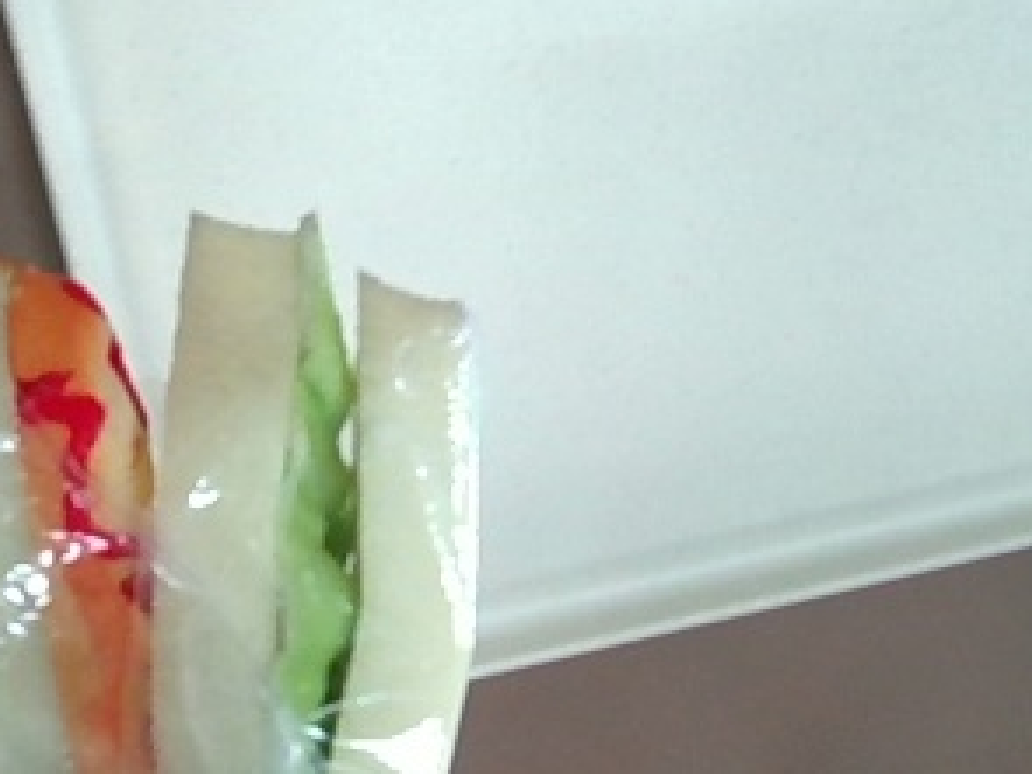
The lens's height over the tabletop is 275 mm.
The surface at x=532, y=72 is 0 mm above the tabletop.
